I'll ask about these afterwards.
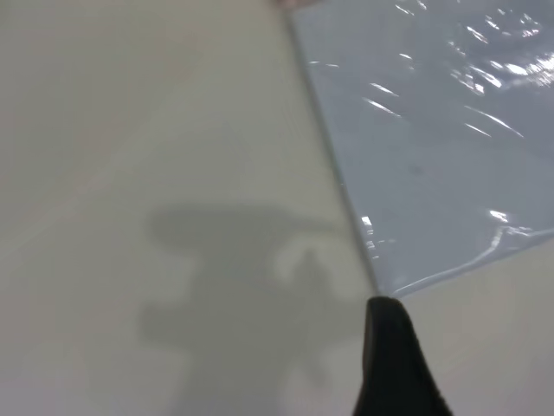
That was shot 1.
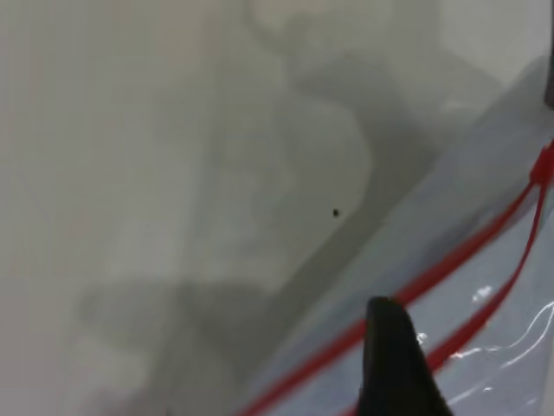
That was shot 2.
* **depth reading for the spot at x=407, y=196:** 33 cm.
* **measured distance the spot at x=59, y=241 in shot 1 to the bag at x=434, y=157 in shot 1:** 27 cm.
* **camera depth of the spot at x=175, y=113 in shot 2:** 31 cm.
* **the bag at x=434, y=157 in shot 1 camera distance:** 39 cm.
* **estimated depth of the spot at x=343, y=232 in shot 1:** 38 cm.
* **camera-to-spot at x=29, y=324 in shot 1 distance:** 36 cm.
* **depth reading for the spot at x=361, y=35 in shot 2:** 34 cm.
